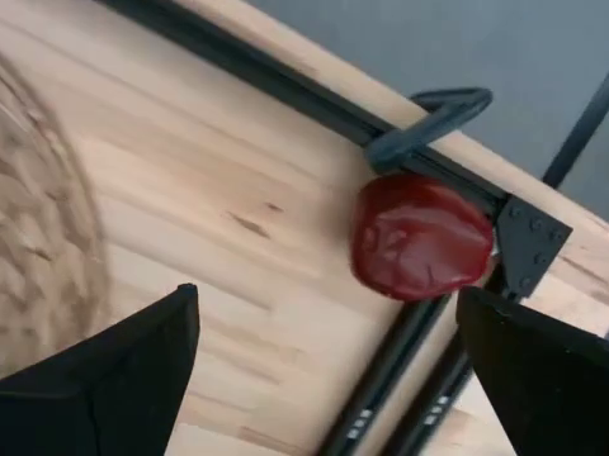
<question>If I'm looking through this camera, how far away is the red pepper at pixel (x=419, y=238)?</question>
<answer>9.4 inches</answer>
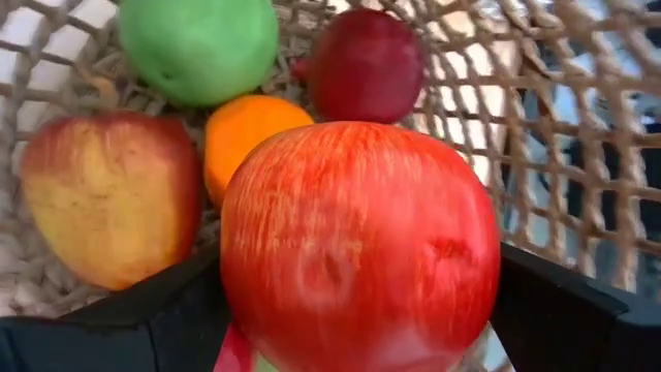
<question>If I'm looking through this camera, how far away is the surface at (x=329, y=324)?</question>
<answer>2.7 inches</answer>
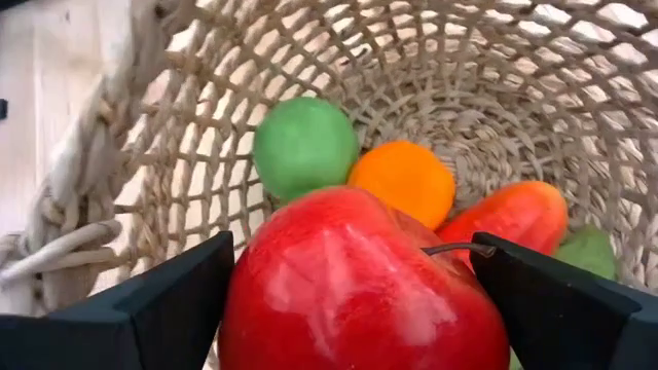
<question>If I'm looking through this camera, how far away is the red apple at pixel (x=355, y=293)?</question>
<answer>2.8 inches</answer>
